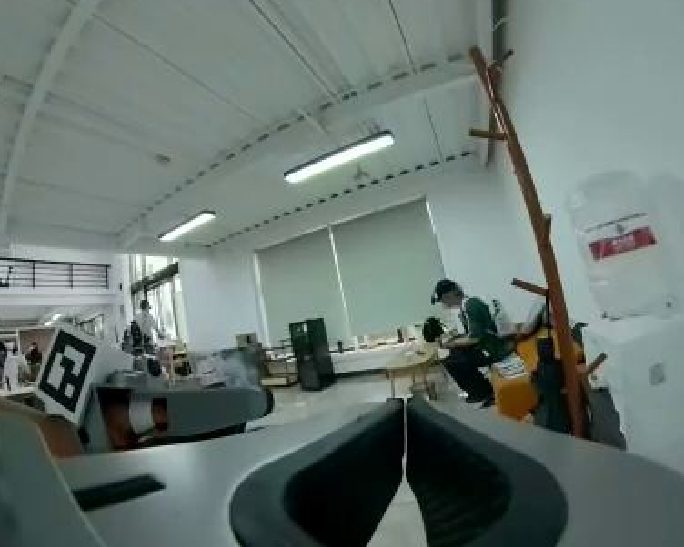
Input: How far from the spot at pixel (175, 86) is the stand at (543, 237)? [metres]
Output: That's roughly 2.61 meters.
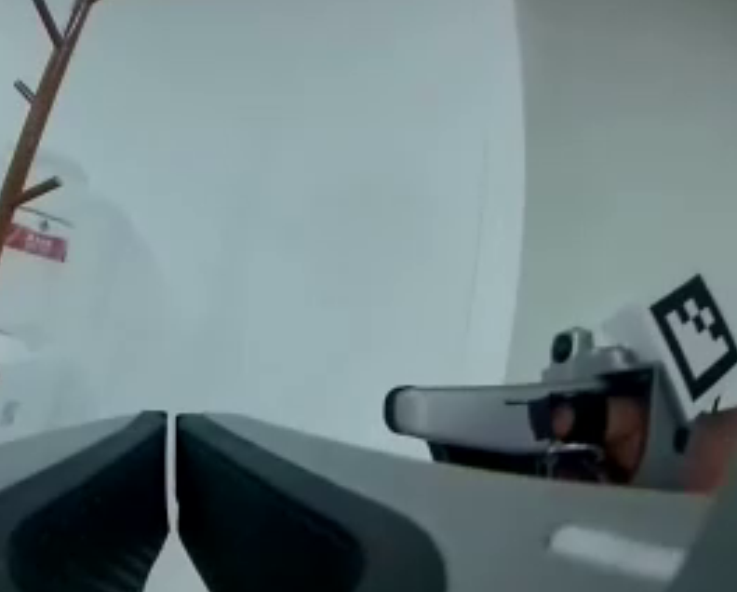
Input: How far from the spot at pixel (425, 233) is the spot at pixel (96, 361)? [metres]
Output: That's roughly 0.85 meters.
